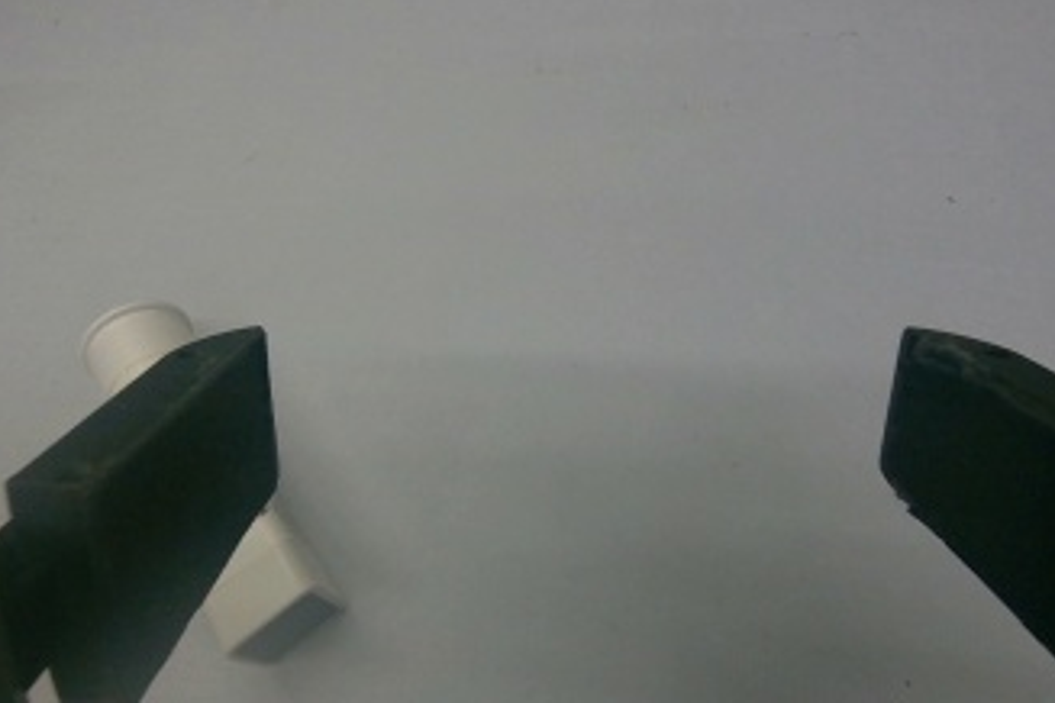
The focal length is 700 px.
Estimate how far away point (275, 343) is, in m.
0.19
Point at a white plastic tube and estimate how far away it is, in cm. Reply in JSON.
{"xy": [272, 598], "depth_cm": 13.4}
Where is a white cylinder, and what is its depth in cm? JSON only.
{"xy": [140, 330], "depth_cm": 16.7}
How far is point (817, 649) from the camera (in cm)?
13.0
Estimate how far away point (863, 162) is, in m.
0.20
